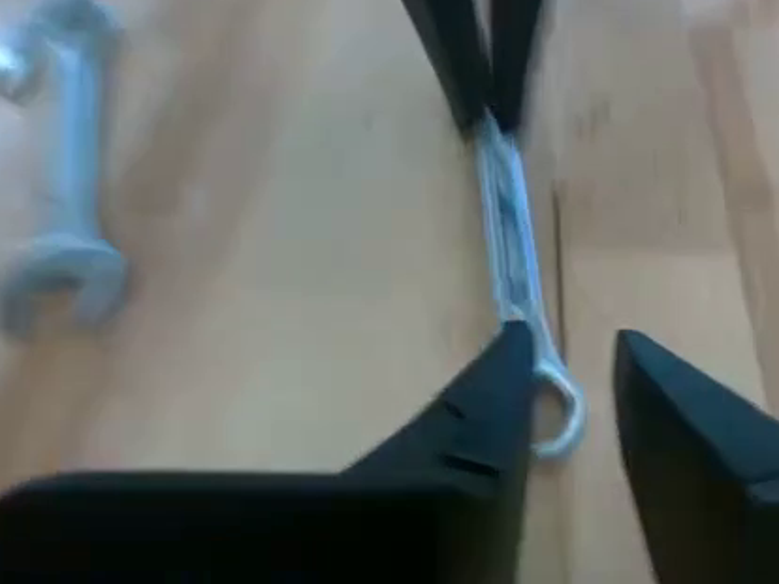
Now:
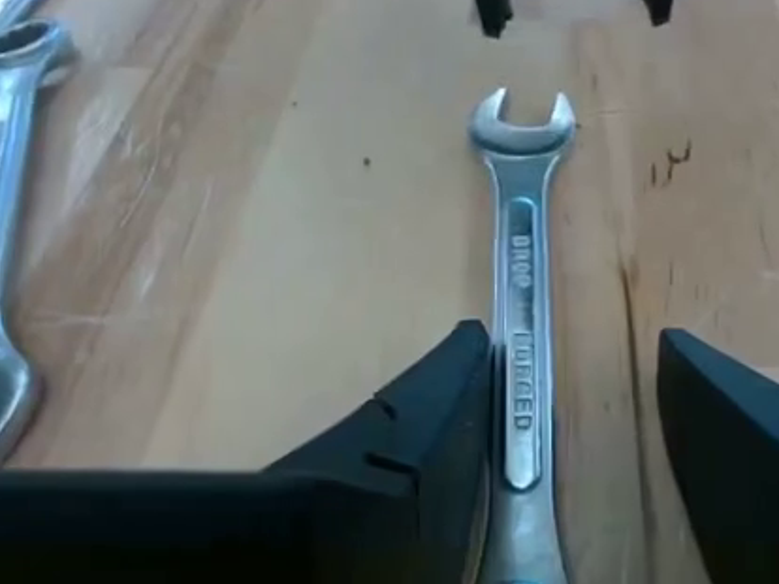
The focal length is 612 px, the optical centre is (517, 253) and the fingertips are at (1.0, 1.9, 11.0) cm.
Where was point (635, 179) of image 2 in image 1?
[565, 132]
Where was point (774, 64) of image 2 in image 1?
[677, 55]
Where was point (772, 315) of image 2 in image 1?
[656, 220]
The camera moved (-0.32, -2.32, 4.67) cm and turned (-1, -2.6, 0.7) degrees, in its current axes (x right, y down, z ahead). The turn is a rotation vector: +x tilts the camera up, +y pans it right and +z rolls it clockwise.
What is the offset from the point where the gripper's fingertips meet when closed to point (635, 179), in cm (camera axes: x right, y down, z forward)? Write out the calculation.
Same point in image 1: (565, 132)
Lens distortion: small
Corrected for the turn = (565, 132) rotated by (1, 2.6, -0.7) degrees = (592, 120)
Parallax in y = 120 - 179 = -59 px
Pixels from centre = 120 - 253 = -133 px
Depth = (focal length × move down - pixels from centre × move ahead) / parallax = (612 × (-2.32) - (-133) × 4.67) / (-59) = (-1419.84 - (-621.11)) / (-59) = -798.73 / (-59) = 13.5 cm
Right of the camera = (x - centre x) × depth / focal length = (635 - 517) × 13.5 / 612 = 2.6 cm
Down from the camera = (y - centre y) × depth / focal length = (179 - 253) × 13.5 / 612 = -1.6 cm
Offset = (right, down, depth) - fingertips = (2.6, -1.6, 13.5) - (1.0, 1.9, 11.0) = (1.6, -3.5, 2.5) cm
Between the fingers? no
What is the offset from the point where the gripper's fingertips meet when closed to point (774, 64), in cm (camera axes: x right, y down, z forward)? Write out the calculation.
Same point in image 1: (677, 55)
Lens distortion: small
Corrected for the turn = (677, 55) rotated by (1, 2.6, -0.7) degrees = (706, 38)
Parallax in x = 706 - 774 = -68 px
Pixels from centre = 706 - 517 = 189 px
Depth = (focal length × move right - pixels from centre × move ahead) / parallax = (612 × (-0.32) - 189 × 4.67) / (-68) = (-195.84 - 882.63) / (-68) = -1078.47 / (-68) = 15.9 cm
Right of the camera = (x - centre x) × depth / focal length = (774 - 517) × 15.9 / 612 = 6.7 cm
Down from the camera = (y - centre y) × depth / focal length = (64 - 253) × 15.9 / 612 = -4.9 cm
Offset = (right, down, depth) - fingertips = (6.7, -4.9, 15.9) - (1.0, 1.9, 11.0) = (5.7, -6.8, 4.9) cm
Between the fingers? no
